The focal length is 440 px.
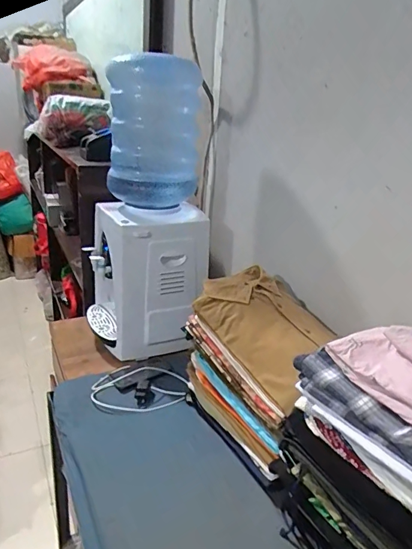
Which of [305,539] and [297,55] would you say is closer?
[305,539]

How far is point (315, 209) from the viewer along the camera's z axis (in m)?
1.318

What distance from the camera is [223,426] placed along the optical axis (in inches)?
38.28

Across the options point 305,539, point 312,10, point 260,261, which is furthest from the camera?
point 260,261

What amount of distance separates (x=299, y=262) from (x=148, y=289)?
1.619 feet

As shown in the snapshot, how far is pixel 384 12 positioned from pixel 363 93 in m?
0.184

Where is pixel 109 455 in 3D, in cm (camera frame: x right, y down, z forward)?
(-22.2, 41.8, 100.8)

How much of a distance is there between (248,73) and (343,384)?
37.45 inches

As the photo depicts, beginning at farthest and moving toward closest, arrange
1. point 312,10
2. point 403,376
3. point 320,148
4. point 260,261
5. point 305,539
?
point 260,261, point 320,148, point 312,10, point 305,539, point 403,376

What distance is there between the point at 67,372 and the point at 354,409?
3.037 feet

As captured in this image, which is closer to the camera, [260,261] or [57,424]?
[57,424]

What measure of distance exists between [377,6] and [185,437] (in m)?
1.128

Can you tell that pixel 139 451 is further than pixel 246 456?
Yes

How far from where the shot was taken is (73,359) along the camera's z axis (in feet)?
4.361

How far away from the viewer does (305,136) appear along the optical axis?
1.240m

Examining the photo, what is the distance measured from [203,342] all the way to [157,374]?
0.279 meters

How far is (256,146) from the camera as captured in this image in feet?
4.426

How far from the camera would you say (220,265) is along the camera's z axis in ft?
5.076

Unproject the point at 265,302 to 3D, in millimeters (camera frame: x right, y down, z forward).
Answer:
(134, 63, 983)

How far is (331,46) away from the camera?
1.086 metres

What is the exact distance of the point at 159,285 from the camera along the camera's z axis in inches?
50.61

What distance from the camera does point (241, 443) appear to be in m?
0.917

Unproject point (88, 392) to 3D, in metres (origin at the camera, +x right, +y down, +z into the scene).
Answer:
(-0.305, 0.306, 1.136)
